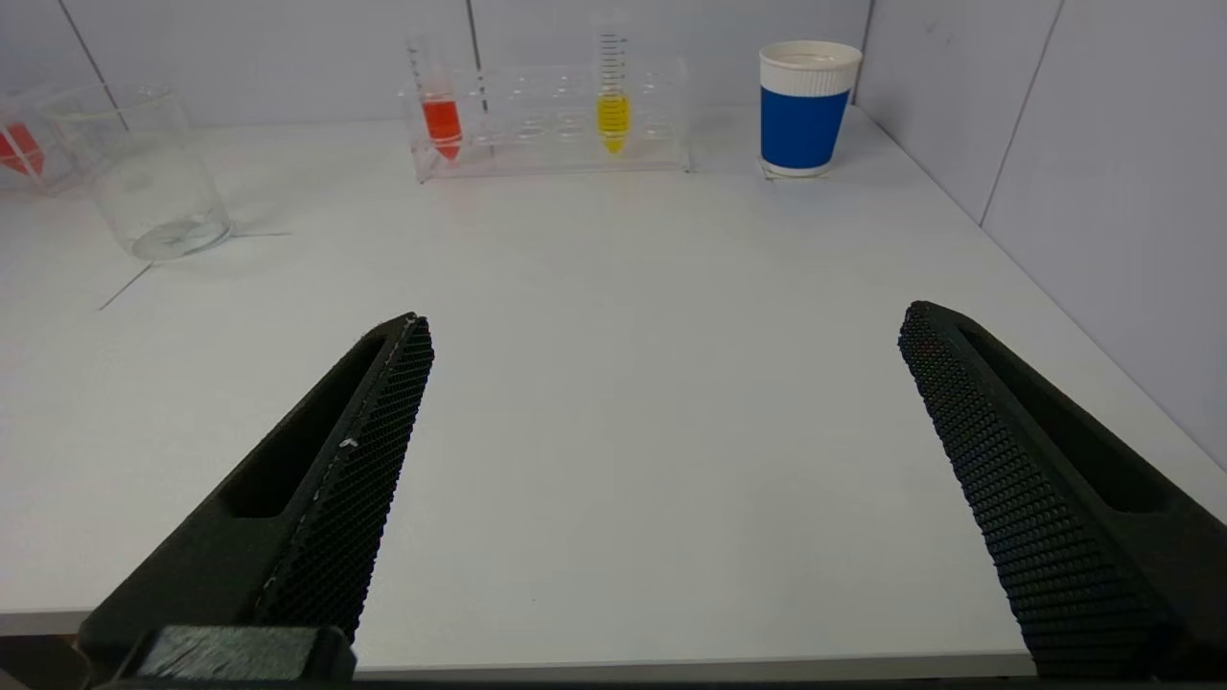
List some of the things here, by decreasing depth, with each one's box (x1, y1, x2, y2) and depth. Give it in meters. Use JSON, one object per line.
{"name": "clear test tube rack", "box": [401, 59, 690, 183], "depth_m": 0.561}
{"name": "test tube", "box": [407, 34, 463, 160], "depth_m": 0.521}
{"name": "test tube", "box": [591, 10, 631, 155], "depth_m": 0.510}
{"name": "blue paper cup", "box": [760, 40, 862, 176], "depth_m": 0.463}
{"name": "clear glass beaker", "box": [39, 84, 231, 261], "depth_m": 0.395}

